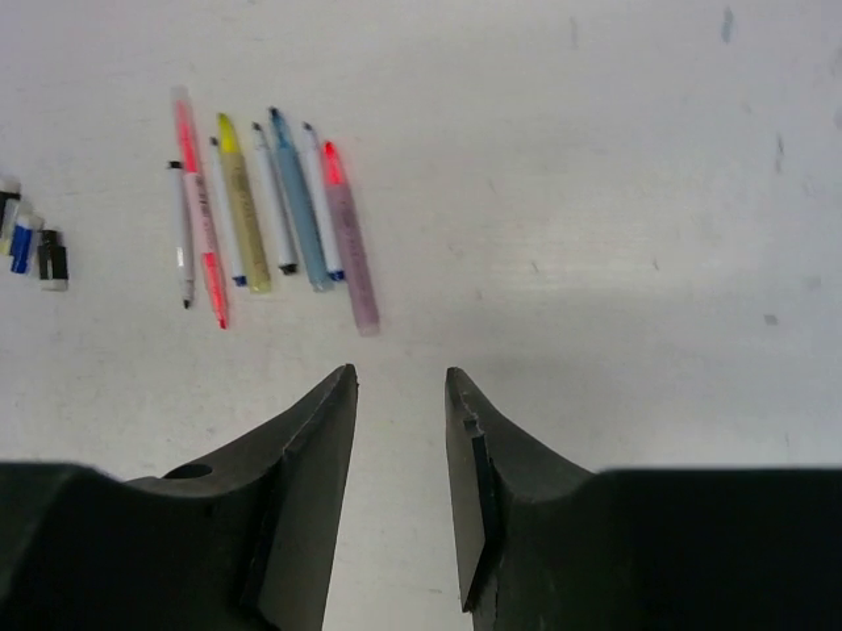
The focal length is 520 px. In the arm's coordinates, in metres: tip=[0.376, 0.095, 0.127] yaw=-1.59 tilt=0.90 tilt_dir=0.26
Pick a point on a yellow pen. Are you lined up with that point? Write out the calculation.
Yellow pen: at (246, 226)
Where the gripper would land if lowered straight down: (485, 350)
Gap right in the picture ≈ -0.133 m
Gap up in the picture ≈ 0.065 m
Picture right, in the arm's axes = (cos(yaw), sin(yaw)) = (cos(-1.59), sin(-1.59)) = (-0.019, -1.000)
Picture up, in the arm's axes = (-sin(yaw), cos(yaw)) = (1.000, -0.019)
Move = gap right × picture right + gap up × picture up = -0.133 × (-0.019, -1.000) + 0.065 × (1.000, -0.019) = (0.068, 0.132) m
Goal = tip + move = (0.376, 0.095) + (0.068, 0.132) = (0.444, 0.227) m
Distance to move = √(0.068² + 0.132²) = 0.148 m
Lined up (within 0.02 m)? 0.148 ≥ 0.02, so no
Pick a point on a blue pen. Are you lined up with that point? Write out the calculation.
Blue pen: at (287, 157)
Where the gripper would land if lowered straight down: (485, 350)
Gap right in the picture ≈ -0.108 m
Gap up in the picture ≈ 0.102 m
Picture right, in the arm's axes = (cos(yaw), sin(yaw)) = (cos(-1.59), sin(-1.59)) = (-0.019, -1.000)
Picture up, in the arm's axes = (-sin(yaw), cos(yaw)) = (1.000, -0.019)
Move = gap right × picture right + gap up × picture up = -0.108 × (-0.019, -1.000) + 0.102 × (1.000, -0.019) = (0.104, 0.106) m
Goal = tip + move = (0.376, 0.095) + (0.104, 0.106) = (0.480, 0.201) m
Distance to move = √(0.104² + 0.106²) = 0.148 m
Lined up (within 0.02 m)? 0.148 ≥ 0.02, so no
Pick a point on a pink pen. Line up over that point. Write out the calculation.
Pink pen: at (340, 200)
Where the gripper would land if lowered straight down: (485, 350)
Gap right in the picture ≈ -0.080 m
Gap up in the picture ≈ 0.078 m
Picture right, in the arm's axes = (cos(yaw), sin(yaw)) = (cos(-1.59), sin(-1.59)) = (-0.019, -1.000)
Picture up, in the arm's axes = (-sin(yaw), cos(yaw)) = (1.000, -0.019)
Move = gap right × picture right + gap up × picture up = -0.080 × (-0.019, -1.000) + 0.078 × (1.000, -0.019) = (0.080, 0.079) m
Goal = tip + move = (0.376, 0.095) + (0.080, 0.079) = (0.456, 0.174) m
Distance to move = √(0.080² + 0.079²) = 0.112 m
Already lined up (within 0.02 m)? 0.112 ≥ 0.02, so no
